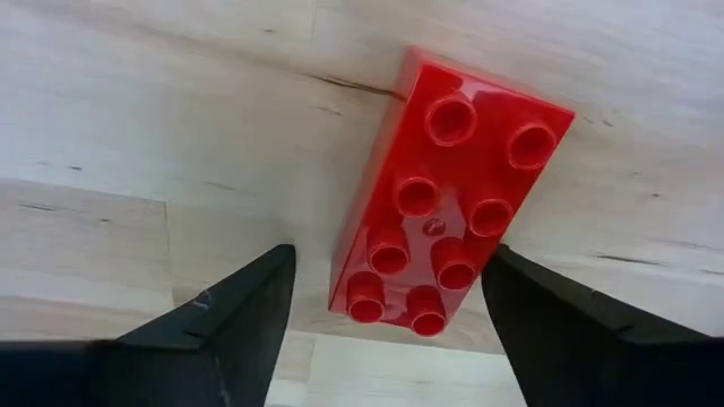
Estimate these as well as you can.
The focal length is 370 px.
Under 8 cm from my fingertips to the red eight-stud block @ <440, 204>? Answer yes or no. yes
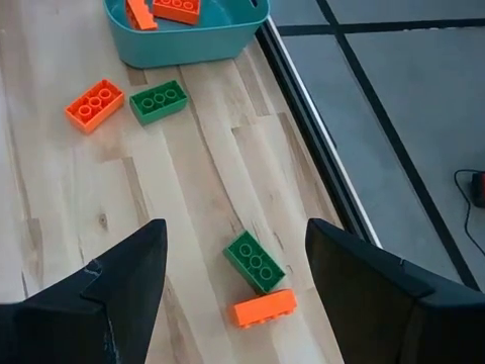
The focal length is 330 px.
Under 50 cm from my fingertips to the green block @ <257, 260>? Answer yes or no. yes
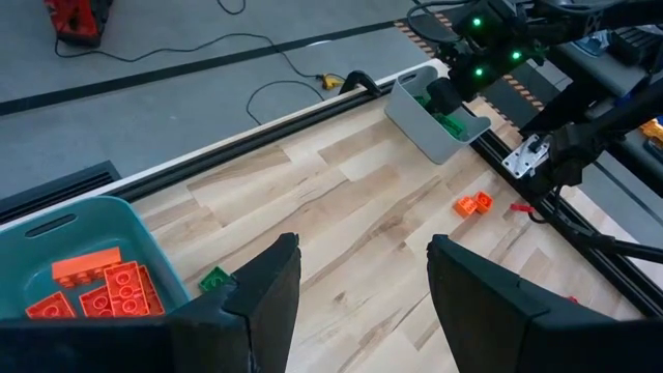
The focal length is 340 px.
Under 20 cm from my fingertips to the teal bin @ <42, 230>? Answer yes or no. no
